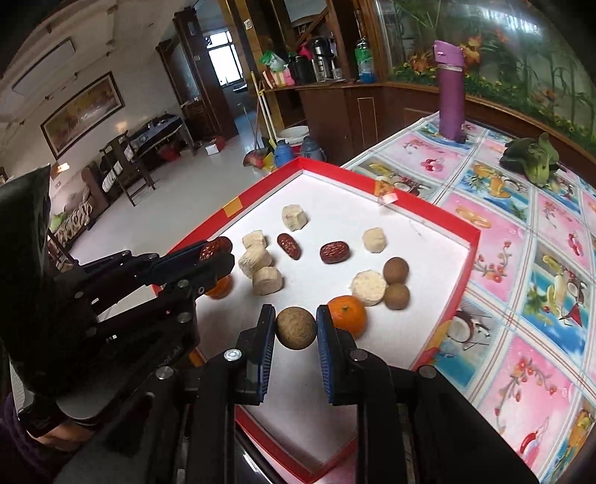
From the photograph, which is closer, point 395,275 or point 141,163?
point 395,275

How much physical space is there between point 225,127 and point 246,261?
362.2cm

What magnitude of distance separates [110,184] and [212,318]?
3366mm

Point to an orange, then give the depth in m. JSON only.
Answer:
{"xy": [348, 315], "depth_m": 0.147}

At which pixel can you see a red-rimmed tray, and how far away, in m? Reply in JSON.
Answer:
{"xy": [473, 238], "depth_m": 0.179}

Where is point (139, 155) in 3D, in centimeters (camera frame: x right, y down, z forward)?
(-221.7, -136.8, 249.2)

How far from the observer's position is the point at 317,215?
0.26 meters

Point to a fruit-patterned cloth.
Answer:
[540,261]

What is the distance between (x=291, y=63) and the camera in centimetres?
118.9

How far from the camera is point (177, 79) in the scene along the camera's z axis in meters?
3.02

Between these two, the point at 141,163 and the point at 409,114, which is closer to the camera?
the point at 409,114

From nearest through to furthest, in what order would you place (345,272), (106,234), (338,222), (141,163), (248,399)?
1. (248,399)
2. (345,272)
3. (338,222)
4. (106,234)
5. (141,163)

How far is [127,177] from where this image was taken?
2464 millimetres

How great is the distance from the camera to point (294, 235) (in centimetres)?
24.7

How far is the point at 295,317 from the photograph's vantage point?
113 mm

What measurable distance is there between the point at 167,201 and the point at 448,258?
8.571 ft

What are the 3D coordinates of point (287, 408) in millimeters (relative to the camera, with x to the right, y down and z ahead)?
(-5, 114, 138)

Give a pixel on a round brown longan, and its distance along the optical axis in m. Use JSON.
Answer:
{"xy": [295, 328], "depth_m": 0.110}

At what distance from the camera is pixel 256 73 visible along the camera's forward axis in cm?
152.1

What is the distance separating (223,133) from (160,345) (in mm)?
3709

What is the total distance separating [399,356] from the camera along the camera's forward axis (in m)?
0.15
